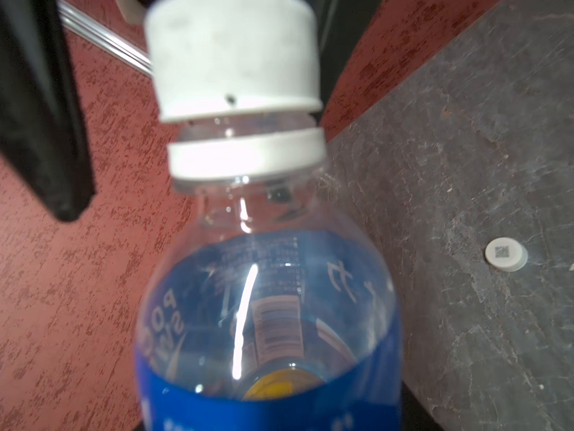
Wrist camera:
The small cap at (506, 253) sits 240 millimeters from the camera.
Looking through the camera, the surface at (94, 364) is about 428 millimeters away.
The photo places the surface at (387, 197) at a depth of 410 millimeters.
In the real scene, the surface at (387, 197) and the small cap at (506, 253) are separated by 188 millimeters, point to point.
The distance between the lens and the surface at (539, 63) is 288 millimeters.
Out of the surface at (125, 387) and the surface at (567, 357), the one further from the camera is the surface at (125, 387).
